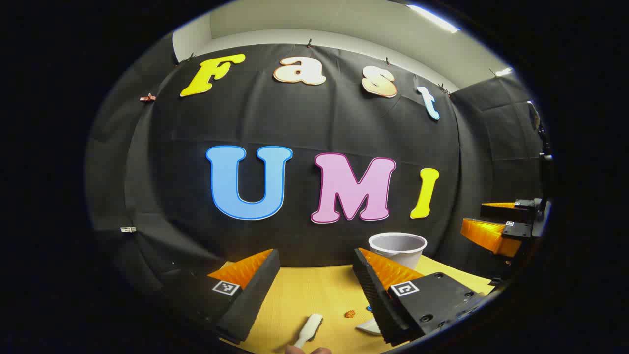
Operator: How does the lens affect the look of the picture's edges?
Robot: Dark, rounded fisheye border
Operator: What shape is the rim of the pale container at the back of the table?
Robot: Round
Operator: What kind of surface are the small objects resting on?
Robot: A yellowish tabletop
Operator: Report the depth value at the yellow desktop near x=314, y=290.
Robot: around 18.4 inches
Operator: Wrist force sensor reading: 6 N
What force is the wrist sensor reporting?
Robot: 6 N
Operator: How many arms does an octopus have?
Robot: An octopus has eight arms.
